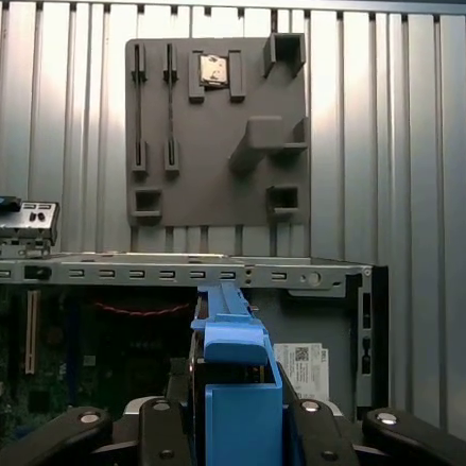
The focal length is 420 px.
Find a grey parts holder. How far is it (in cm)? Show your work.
Location: (217, 121)
Opposite edges: (216, 39), (219, 224)
Apparent size = sqrt((219 - 216)^2 + (224 - 39)^2) = 185 px
Physical size: about 21.5 cm
Depth = focal length * physical size / apparent size = 420 * 21.5 / 185 = 48.8 cm
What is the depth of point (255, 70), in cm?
48.7
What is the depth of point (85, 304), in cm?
45.3
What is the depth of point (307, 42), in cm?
50.6
